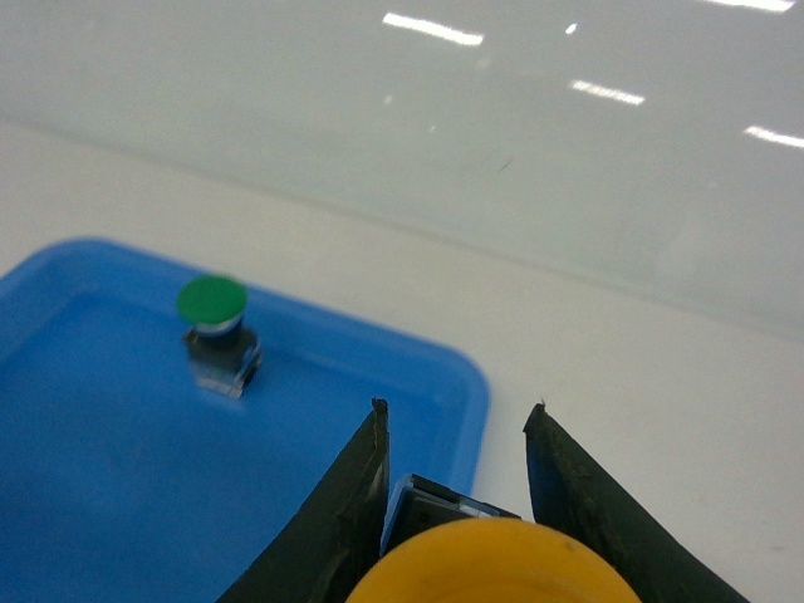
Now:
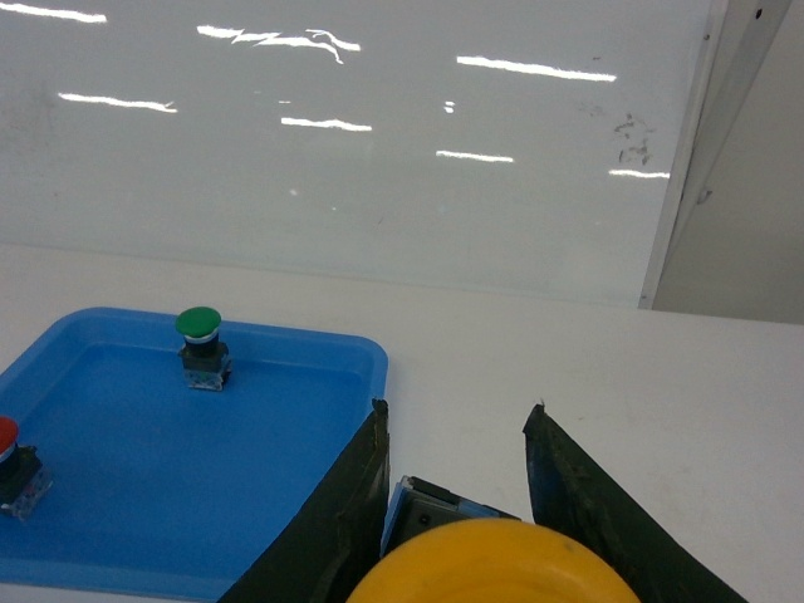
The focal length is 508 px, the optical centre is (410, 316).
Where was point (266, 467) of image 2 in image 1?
hidden
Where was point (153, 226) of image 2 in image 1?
[201, 129]
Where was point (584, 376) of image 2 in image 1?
[781, 463]
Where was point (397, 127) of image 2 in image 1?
[562, 26]
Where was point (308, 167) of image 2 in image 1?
[416, 73]
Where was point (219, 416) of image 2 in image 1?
[230, 439]
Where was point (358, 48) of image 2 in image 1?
out of view
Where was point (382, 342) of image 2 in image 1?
[481, 351]
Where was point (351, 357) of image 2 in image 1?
[435, 377]
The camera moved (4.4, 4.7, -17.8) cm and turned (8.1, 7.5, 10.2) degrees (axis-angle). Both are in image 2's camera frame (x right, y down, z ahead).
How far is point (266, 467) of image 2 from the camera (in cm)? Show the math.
Match in image 1: hidden, so can't triangulate
Depth by eye: about 41.6 cm
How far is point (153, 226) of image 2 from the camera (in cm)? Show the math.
Match in image 1: (201, 129)
Lens distortion: small
With the camera's turn undone = (201, 129) rotated by (-8.1, -7.5, -10.2) degrees = (103, 243)
Parallax in x = 103 - 153 = -50 px
Pixels from centre = 103 - 410 = -307 px
Depth = (focal length * move right - pixels from centre * move ahead) / parallax = (508 * 4.4 - (-307) * (-17.8)) / (-50) = (2235.2 - 5464.6) / (-50) = -3229.4 / (-50) = 64.6 cm
